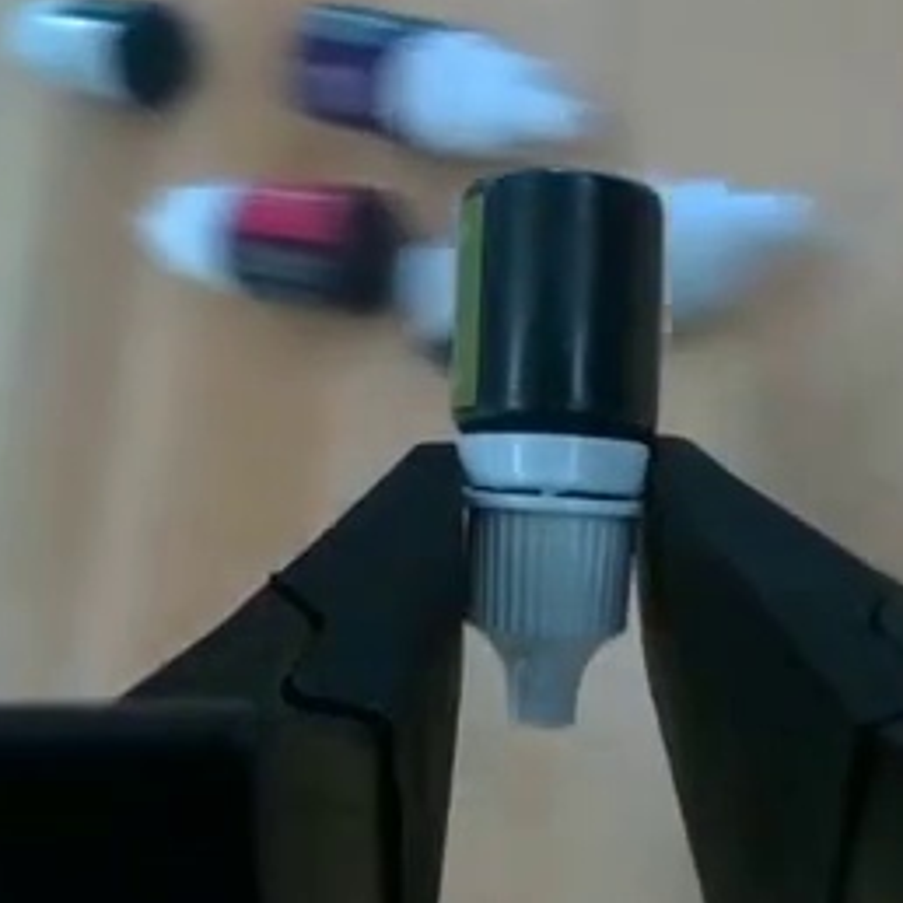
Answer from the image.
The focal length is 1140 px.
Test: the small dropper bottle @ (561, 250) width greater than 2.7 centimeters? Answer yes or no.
no
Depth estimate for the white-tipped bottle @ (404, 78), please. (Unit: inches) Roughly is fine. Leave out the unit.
6
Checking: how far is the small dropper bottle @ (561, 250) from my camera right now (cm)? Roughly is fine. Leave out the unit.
10
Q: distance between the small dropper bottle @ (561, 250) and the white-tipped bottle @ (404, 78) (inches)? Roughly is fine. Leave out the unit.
3
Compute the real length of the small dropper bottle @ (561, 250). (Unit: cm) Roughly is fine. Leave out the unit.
5
